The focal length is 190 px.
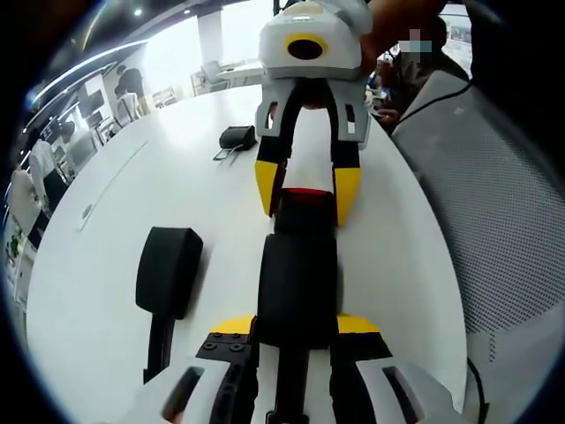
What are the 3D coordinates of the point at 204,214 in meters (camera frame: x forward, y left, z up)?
(0.179, 0.091, 0.013)

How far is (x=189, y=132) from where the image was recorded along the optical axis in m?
0.32

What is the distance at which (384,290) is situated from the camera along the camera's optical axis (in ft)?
0.43

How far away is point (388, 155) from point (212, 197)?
0.25 meters

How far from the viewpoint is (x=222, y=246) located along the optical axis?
0.16 m

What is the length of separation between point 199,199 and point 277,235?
4.83 inches

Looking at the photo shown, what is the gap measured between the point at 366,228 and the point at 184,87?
472.2 cm

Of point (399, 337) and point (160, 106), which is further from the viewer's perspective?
point (160, 106)

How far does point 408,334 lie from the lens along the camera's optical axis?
10.6 cm

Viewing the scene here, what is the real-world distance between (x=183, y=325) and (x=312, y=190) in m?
0.15

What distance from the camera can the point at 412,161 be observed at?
9.28 inches

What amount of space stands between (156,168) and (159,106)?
4.32 m

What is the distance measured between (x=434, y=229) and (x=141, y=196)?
379 mm

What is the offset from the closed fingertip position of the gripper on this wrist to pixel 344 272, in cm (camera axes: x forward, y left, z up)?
(2.5, -3.8, 2.2)

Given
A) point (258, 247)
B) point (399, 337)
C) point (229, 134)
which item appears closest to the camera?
point (399, 337)

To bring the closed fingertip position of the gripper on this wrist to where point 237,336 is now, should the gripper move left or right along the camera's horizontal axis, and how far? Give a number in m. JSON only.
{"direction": "left", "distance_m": 0.030}

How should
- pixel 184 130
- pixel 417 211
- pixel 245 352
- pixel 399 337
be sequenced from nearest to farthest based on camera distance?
pixel 245 352
pixel 399 337
pixel 417 211
pixel 184 130

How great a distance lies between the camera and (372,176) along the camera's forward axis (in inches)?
8.28

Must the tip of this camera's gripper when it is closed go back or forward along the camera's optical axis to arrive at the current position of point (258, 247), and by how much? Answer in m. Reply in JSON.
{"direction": "forward", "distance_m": 0.040}

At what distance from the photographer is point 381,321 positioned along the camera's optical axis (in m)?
0.12

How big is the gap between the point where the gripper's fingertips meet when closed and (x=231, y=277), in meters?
0.06

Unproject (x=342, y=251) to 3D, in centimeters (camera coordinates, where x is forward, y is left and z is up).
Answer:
(15.2, -4.3, -2.1)

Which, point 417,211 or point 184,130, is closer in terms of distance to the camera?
point 417,211

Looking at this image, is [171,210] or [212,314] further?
[171,210]

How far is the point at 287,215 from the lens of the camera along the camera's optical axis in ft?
0.49

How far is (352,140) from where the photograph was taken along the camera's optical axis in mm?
133

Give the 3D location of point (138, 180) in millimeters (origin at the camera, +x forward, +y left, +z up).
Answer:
(230, 259, 77)
